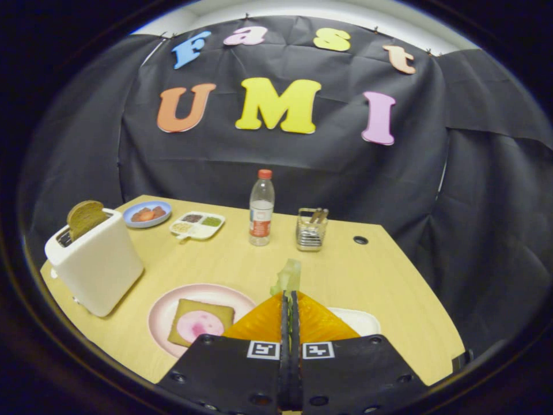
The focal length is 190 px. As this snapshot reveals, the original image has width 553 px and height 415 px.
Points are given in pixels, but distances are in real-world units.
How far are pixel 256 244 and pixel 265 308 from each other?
1.345ft

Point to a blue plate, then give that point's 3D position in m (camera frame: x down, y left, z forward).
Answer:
[147, 214], at (0.027, 0.491, 0.571)

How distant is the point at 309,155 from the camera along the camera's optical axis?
0.78 meters

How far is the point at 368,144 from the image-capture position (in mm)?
731

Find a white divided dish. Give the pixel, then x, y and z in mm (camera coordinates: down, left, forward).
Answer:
[197,225], at (67, 263, 576)

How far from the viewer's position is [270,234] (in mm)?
581

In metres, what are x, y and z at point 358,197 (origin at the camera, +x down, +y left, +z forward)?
(-0.057, -0.389, 0.831)

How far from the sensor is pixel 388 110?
64.8 cm

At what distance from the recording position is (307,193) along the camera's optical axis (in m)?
0.84

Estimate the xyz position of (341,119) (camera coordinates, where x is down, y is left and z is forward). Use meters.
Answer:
(-0.460, -0.280, 0.706)

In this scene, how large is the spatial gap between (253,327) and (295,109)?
86.0 cm

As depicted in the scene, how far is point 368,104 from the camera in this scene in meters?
0.66

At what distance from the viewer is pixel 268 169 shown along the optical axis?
2.677ft

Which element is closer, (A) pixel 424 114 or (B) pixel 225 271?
(B) pixel 225 271

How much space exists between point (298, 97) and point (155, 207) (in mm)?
820

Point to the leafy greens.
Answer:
(288, 276)

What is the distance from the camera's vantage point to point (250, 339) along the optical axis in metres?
0.07

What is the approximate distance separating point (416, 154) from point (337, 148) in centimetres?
42.6

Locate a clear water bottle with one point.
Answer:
(261, 208)

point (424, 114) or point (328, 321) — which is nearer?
point (328, 321)

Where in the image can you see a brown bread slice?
[85, 218]

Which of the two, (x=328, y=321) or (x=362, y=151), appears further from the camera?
(x=362, y=151)

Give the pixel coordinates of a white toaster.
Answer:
(97, 265)
